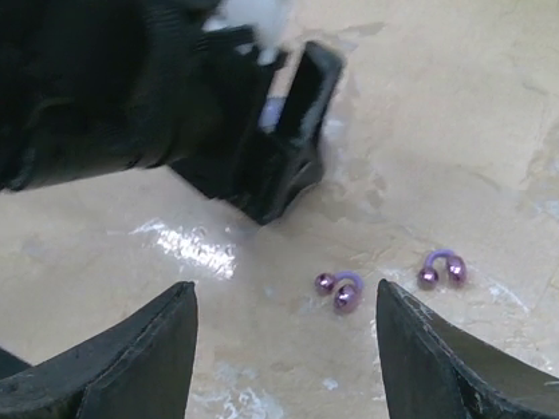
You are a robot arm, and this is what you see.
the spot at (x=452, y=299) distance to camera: 31.8cm.
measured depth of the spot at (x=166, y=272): 36.3cm.
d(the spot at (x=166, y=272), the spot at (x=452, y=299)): 18.9cm.
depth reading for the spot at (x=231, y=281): 35.1cm.
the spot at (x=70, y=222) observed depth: 39.5cm.
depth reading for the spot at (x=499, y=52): 38.3cm.
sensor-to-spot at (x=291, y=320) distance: 33.2cm.
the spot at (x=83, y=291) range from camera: 37.0cm.
